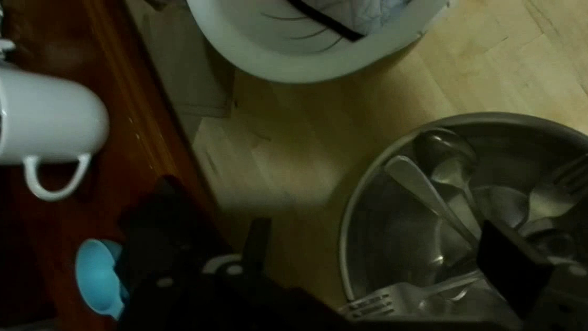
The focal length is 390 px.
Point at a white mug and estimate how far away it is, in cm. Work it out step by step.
Pixel: (50, 114)
Edges: (1, 165), (52, 76)
Apparent size = sqrt((52 - 1)^2 + (165 - 76)^2) = 103 px
Real size: about 9.1 cm
Distance = focal length * real size / apparent size = 390 * 9.1 / 103 = 34.5 cm
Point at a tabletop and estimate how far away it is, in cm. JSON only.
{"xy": [552, 68], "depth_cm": 33.2}
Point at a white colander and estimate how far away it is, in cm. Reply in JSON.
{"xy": [287, 66], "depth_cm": 28.8}
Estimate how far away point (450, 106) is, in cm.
37.7
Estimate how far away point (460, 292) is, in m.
0.340
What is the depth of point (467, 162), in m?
0.286
